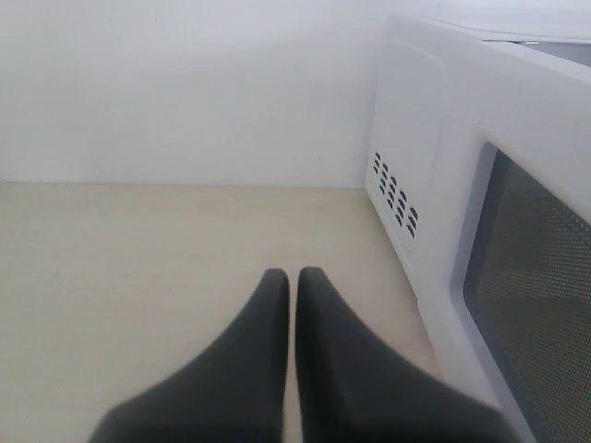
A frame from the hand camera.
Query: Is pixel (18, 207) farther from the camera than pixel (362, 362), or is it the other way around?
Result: Looks like pixel (18, 207).
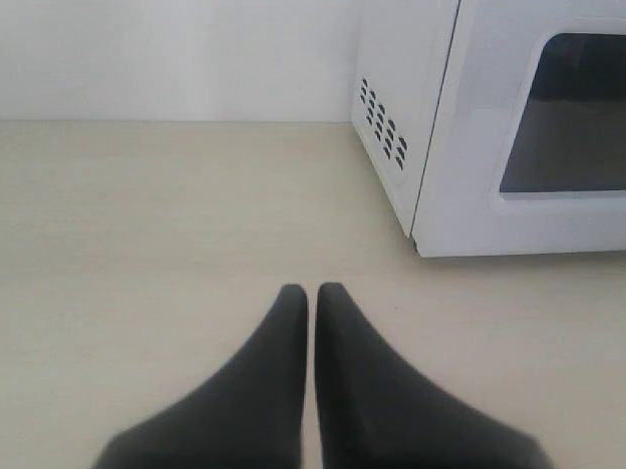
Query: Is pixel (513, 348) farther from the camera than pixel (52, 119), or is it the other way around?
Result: Looks like pixel (52, 119).
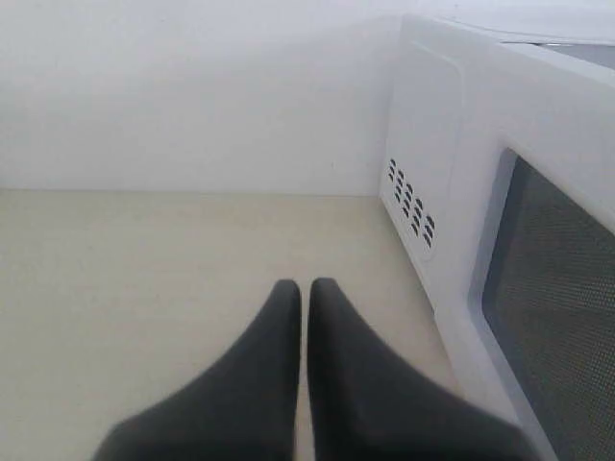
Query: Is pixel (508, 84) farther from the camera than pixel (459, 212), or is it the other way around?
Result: Looks like pixel (459, 212).
